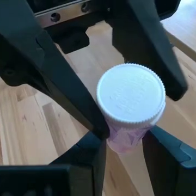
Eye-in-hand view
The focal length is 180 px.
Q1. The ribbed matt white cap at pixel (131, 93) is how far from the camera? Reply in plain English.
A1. The camera is 6.8 cm from the ribbed matt white cap at pixel (131, 93).

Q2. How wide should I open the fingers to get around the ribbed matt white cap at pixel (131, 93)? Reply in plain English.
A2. I'd say 2.6 cm.

